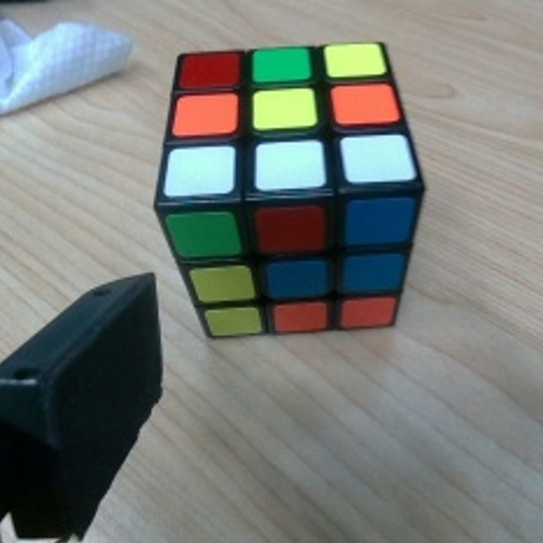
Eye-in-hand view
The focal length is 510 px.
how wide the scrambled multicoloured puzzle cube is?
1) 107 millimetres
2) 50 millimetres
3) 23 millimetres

2) 50 millimetres

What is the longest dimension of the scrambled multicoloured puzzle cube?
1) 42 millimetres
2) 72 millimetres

2) 72 millimetres

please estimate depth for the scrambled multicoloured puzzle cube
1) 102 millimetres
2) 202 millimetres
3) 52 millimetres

1) 102 millimetres

